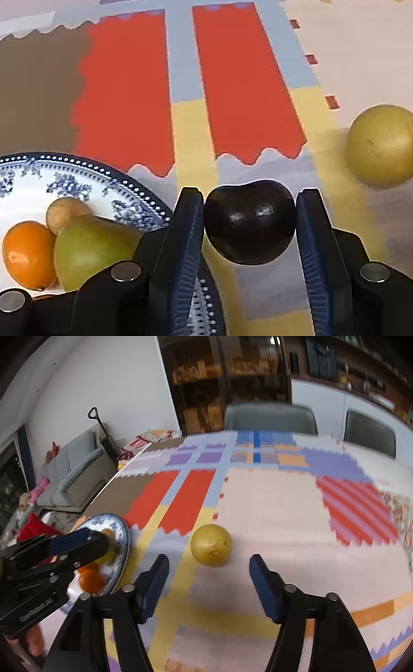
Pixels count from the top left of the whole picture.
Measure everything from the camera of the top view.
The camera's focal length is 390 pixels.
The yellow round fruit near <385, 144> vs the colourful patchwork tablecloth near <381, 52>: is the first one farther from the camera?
no
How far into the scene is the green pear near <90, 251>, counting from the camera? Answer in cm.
Depth: 16.2 cm.
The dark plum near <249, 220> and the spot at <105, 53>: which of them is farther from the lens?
That would be the spot at <105, 53>.
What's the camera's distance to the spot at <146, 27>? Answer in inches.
Maybe 12.9 in.
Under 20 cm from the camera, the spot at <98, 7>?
no
